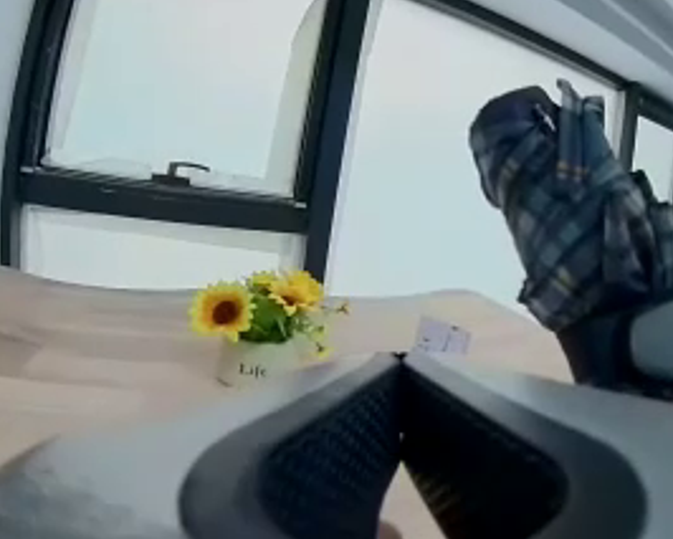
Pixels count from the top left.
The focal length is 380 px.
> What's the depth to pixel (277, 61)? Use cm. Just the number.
106.1
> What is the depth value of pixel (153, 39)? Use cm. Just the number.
94.1
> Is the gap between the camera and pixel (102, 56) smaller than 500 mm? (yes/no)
no
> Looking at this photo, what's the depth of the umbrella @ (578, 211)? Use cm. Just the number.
12.4
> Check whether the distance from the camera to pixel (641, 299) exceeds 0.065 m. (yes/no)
yes
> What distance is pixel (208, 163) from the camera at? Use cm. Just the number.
111.9
